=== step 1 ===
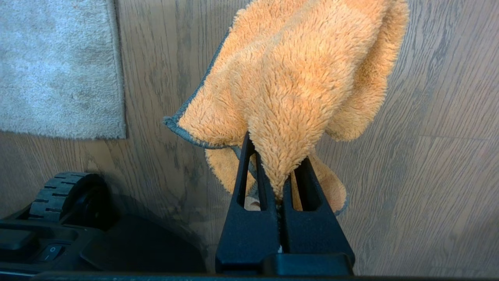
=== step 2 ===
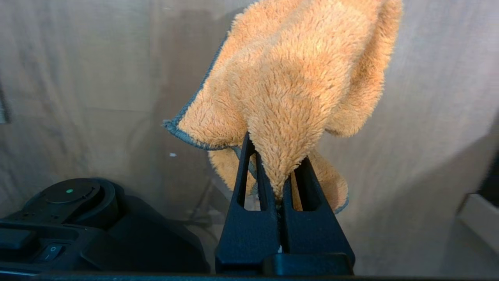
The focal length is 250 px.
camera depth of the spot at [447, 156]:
18 inches
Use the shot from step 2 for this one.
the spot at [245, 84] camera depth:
4 inches
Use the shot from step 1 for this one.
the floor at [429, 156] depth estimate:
18 inches
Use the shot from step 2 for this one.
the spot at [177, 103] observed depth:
17 inches
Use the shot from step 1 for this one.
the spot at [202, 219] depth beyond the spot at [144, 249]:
4 inches
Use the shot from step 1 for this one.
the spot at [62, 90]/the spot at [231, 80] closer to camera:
the spot at [231, 80]
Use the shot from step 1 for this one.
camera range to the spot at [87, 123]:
17 inches
